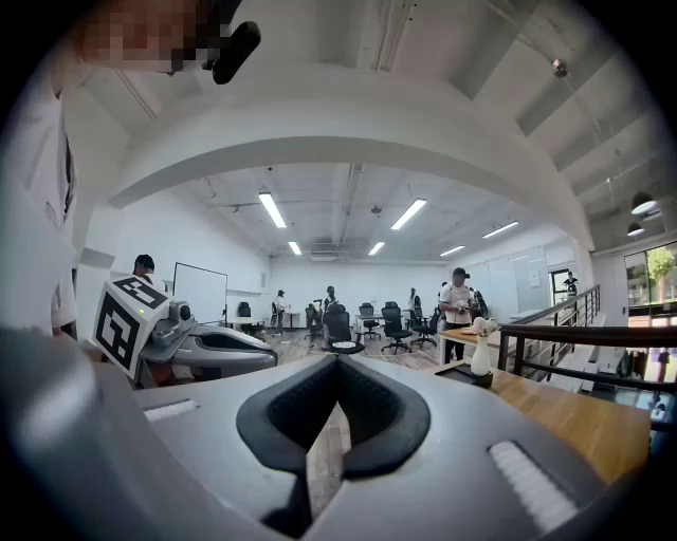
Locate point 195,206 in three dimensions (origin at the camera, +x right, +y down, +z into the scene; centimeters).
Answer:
(-279.9, -132.5, 237.0)

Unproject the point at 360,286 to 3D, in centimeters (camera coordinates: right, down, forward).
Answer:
(78.6, 46.2, 575.2)

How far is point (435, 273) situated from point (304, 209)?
531.4cm

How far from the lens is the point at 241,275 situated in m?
4.28

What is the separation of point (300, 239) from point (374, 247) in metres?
2.59

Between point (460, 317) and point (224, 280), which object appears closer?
point (460, 317)

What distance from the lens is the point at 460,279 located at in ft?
6.67

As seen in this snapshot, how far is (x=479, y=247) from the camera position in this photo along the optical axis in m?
4.75

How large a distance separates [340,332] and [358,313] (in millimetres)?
2921

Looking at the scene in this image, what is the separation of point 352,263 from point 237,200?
4149 millimetres

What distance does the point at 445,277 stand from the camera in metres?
5.73

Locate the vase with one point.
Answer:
(481, 355)

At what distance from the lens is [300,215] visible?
399.0 centimetres

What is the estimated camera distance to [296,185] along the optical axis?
2909 mm

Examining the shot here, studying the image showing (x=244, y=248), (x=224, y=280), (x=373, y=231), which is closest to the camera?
(x=224, y=280)

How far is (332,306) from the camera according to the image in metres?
2.97

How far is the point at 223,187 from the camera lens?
2.55 metres

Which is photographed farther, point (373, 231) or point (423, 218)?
point (373, 231)
